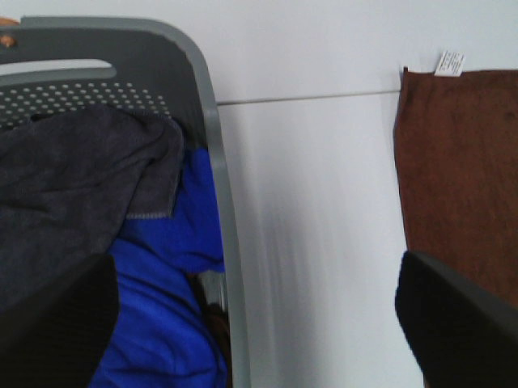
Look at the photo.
For alignment with the blue cloth seen at 163,347, how should the TCP move across and up or down in its own frame, in cm? No need to be exact.
Left 8 cm, down 18 cm

Measured only along the gripper's pointing direction, how far away from the fingertips is the blue cloth seen at 163,347, in cm? No need to be exact.
16 cm

